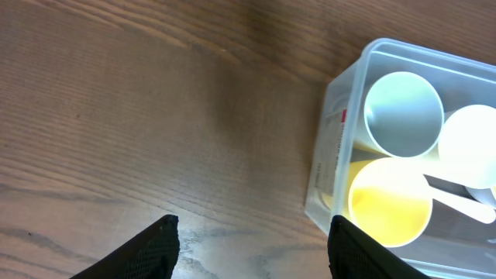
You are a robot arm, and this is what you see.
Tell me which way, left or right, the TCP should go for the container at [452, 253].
right
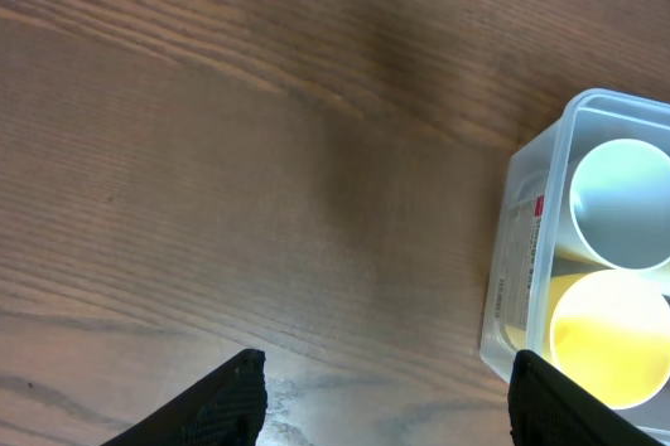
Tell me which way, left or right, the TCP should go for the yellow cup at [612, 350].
right
